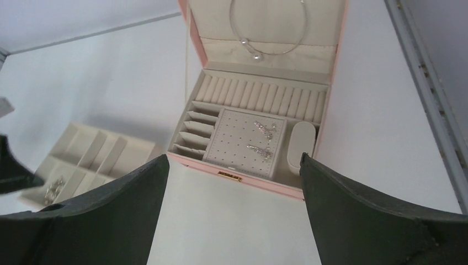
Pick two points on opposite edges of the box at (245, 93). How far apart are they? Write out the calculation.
True size ≈ 22.8 cm
Edges: (193, 90), (328, 100)
Size in pixels = √((328 - 193)² + (100 - 90)²) = 135 px
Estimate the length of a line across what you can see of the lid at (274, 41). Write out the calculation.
True size ≈ 22.7 cm
Edges: (193, 41), (338, 41)
Size in pixels = 338 - 193 = 145 px
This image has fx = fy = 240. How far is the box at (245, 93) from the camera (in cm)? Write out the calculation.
Depth = focal length × true size / size in pixels = 240 × 22.8 / 135 = 40.5 cm
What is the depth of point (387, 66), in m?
0.433
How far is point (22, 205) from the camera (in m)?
0.529
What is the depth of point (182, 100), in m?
0.524
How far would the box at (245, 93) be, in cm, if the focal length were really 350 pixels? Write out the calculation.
Depth = focal length × true size / size in pixels = 350 × 22.8 / 135 = 59.1 cm
